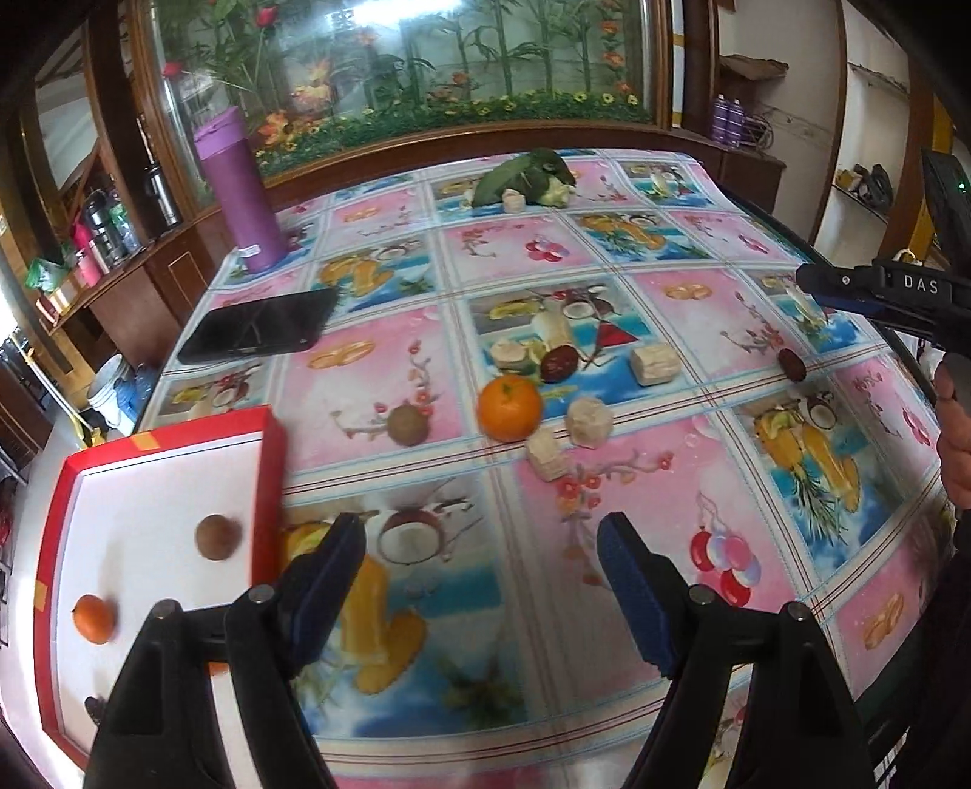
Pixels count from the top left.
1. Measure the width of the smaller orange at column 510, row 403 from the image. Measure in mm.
Roughly 33 millimeters.
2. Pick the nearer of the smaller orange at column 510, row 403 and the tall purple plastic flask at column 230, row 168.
That's the smaller orange.
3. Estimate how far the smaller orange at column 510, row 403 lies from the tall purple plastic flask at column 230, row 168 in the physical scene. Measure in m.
Somewhere around 0.421 meters.
